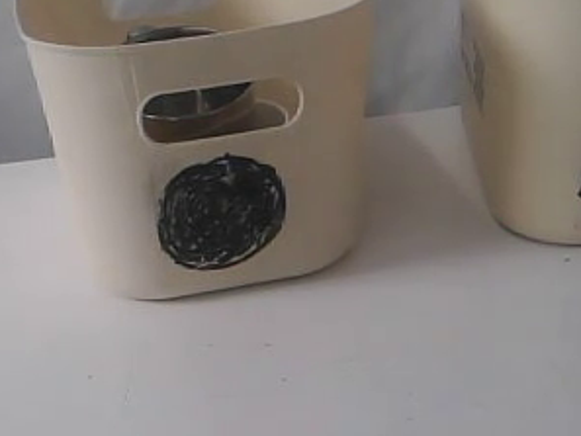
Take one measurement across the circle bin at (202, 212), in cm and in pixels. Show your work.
Real size ~ 15.8 cm
Opposite edges: (51, 132), (365, 89)
Size in the image = sqrt((365 - 51)**2 + (132 - 89)**2) = 317 px
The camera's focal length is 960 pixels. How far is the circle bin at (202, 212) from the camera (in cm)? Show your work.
Distance = focal length * real size / size in the image = 960 * 15.8 / 317 = 47.8 cm
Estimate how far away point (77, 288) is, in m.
0.55
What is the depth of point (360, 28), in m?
0.46
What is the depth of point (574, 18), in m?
0.45
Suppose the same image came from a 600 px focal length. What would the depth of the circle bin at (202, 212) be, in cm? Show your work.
Distance = focal length * real size / size in the image = 600 * 15.8 / 317 = 29.9 cm
